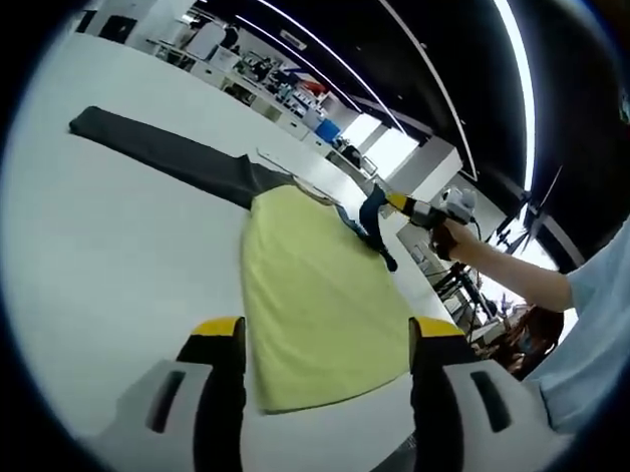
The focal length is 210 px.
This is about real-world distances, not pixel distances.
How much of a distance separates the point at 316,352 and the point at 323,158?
3.493 feet

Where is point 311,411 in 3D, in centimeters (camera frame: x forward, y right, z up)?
(12.5, -0.5, -13.9)

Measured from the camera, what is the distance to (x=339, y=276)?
12.03 inches

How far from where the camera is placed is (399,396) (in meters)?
0.189

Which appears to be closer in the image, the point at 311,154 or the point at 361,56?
the point at 311,154

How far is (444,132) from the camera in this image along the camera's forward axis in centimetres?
339.5

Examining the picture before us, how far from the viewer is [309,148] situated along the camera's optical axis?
1.020 meters

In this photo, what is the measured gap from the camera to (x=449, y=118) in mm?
2826

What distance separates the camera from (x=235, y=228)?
0.231m

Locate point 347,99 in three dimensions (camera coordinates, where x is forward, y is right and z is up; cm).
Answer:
(532.8, 93.2, 406.7)

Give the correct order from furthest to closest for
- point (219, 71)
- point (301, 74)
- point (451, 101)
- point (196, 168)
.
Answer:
1. point (301, 74)
2. point (451, 101)
3. point (219, 71)
4. point (196, 168)

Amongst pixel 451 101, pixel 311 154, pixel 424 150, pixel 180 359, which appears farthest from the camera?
pixel 424 150

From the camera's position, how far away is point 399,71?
8.876 feet

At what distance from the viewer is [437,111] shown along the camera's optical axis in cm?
296.5

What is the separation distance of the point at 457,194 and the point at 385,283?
239 mm

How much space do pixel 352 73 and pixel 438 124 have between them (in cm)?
234.9

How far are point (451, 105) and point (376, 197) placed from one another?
3.394 metres

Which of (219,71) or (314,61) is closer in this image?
(219,71)

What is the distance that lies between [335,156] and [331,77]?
4.007 metres

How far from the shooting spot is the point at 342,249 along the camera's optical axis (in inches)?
14.96

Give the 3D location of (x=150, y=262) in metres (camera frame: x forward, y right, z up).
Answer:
(0.127, -0.128, -0.021)

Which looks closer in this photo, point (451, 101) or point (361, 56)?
point (451, 101)

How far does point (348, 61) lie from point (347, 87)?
5.322 ft
